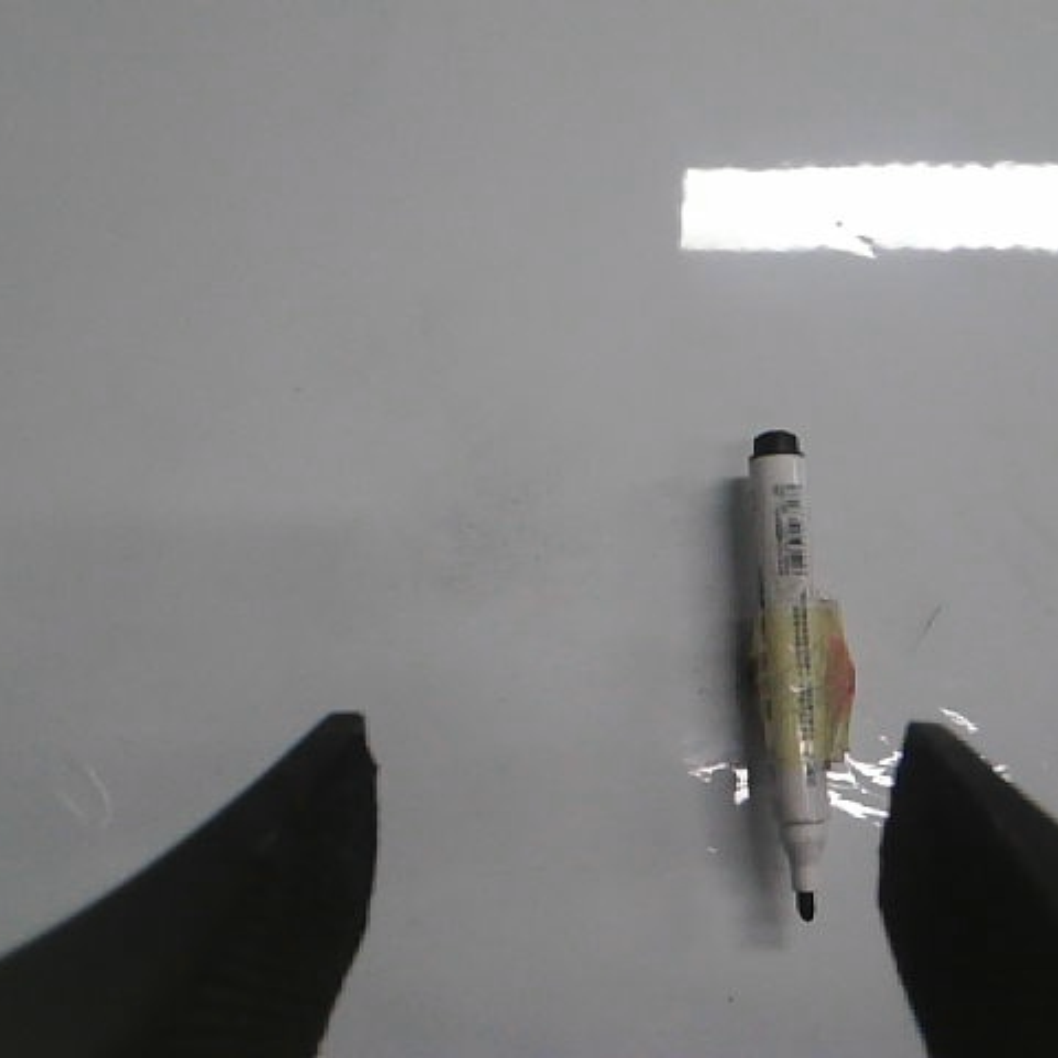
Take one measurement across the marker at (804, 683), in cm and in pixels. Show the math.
Physical size ≈ 12.2 cm
Edge pixels: (790, 432), (817, 887)
Size in the image = √((817 − 790)² + (887 − 432)²) = 456 px
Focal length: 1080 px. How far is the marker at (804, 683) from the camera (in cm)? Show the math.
Depth = focal length × physical size ÷ size in the image = 1080 × 12.2 ÷ 456 = 28.9 cm
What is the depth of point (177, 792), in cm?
30.0
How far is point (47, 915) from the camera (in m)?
0.292
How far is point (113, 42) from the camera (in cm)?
33.4
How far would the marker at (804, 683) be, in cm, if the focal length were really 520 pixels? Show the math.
Depth = focal length × physical size ÷ size in the image = 520 × 12.2 ÷ 456 = 13.9 cm
